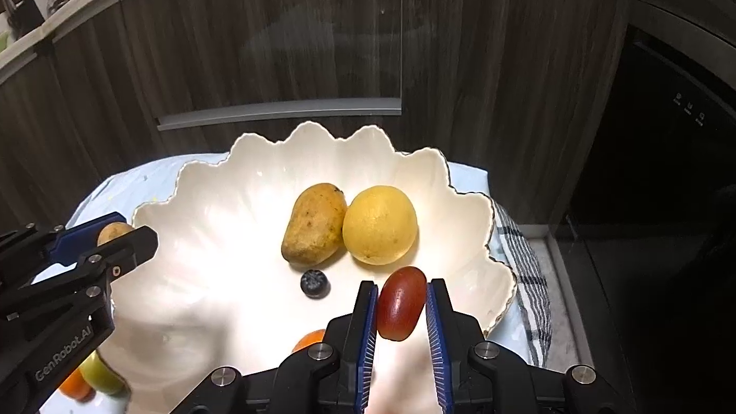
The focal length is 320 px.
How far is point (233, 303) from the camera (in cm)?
21.9
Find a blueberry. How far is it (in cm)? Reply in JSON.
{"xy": [313, 282], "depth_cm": 22.0}
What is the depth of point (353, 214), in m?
0.23
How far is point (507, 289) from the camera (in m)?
0.16
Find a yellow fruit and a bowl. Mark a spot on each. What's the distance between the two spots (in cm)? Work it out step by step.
Yellow fruit: pixel (380, 220), depth ≈ 21.6 cm
Bowl: pixel (217, 296), depth ≈ 22.2 cm
Gap in the image plane ≈ 14.8 cm
Depth gap = 22.2 − 21.6 = 0.6 cm
Distance = √(gap in the image plane² + depth gap²) = √(14.8² + 0.6²) = 14.8 cm
